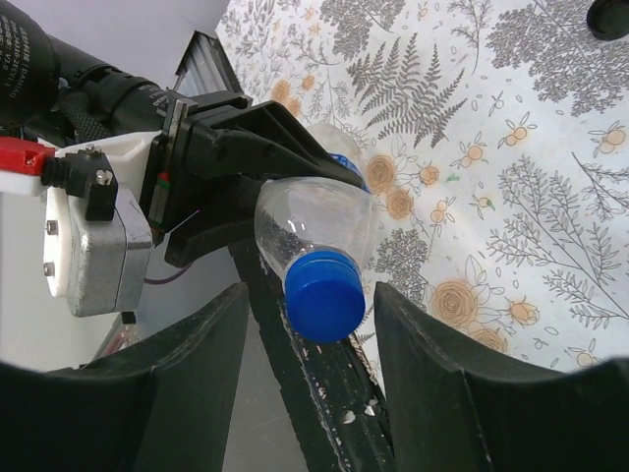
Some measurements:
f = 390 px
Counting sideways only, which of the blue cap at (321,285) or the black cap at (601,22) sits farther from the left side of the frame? the black cap
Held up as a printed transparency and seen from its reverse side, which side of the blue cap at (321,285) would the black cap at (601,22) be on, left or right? left
